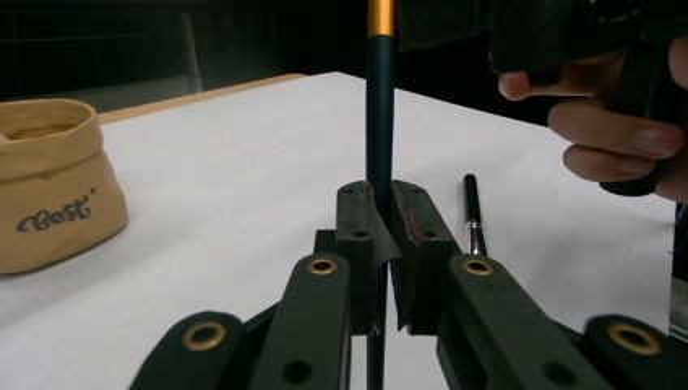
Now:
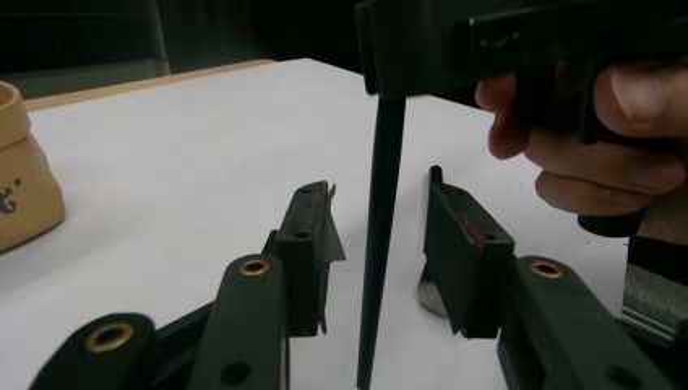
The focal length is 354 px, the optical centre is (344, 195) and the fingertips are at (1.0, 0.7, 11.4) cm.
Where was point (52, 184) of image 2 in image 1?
[118, 192]
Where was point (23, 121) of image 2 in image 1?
[98, 136]
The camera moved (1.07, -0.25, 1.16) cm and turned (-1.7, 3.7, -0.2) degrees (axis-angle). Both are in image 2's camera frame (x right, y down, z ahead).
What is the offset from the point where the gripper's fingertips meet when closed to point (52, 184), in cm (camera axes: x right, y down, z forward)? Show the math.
In image 1: (118, 192)
Lens distortion: small
Corrected for the turn = (118, 192) rotated by (1.7, -3.7, 0.2) degrees = (84, 180)
Parallax in x = 84 - 52 = 32 px
Pixels from centre = 84 - 344 = -260 px
Depth = (focal length × move right - pixels from centre × move ahead) / parallax = (354 × 1.07 - (-260) × 1.16) / 32 = (378.78 - (-301.6)) / 32 = 680.38 / 32 = 21.3 cm
Right of the camera ≈ -17.8 cm
Down from the camera ≈ -0.7 cm
From the fingertips = (right, down, depth) - fingertips = (-17.8, -0.7, 21.3) - (1.0, 0.7, 11.4) = (-18.8, -1.4, 9.9) cm
Is that point where the fingertips would close? no
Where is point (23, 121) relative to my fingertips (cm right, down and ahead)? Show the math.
In image 1: (98, 136)
Lens distortion: small
Corrected for the turn = (98, 136) rotated by (1.7, -3.7, 0.2) degrees = (61, 121)
Parallax in x = 61 - 23 = 38 px
Pixels from centre = 61 - 344 = -283 px
Depth = (focal length × move right - pixels from centre × move ahead) / parallax = (354 × 1.07 - (-283) × 1.16) / 38 = (378.78 - (-328.28)) / 38 = 707.06 / 38 = 18.6 cm
Right of the camera ≈ -17.1 cm
Down from the camera ≈ -4.0 cm
From the fingertips = (right, down, depth) - fingertips = (-17.1, -4.0, 18.6) - (1.0, 0.7, 11.4) = (-18.1, -4.7, 7.2) cm
Is that point where the fingertips would close? no
